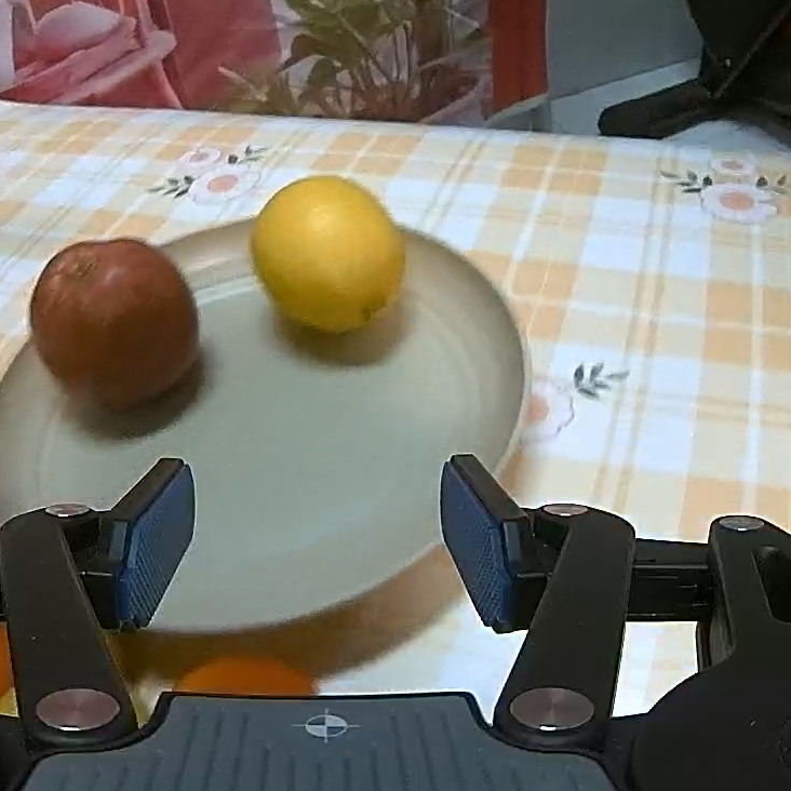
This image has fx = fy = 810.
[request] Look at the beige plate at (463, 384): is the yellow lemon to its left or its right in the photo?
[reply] Left
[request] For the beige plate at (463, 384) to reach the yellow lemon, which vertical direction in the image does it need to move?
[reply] Up
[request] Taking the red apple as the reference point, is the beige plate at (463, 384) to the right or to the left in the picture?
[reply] Right
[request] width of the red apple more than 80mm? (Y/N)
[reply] N
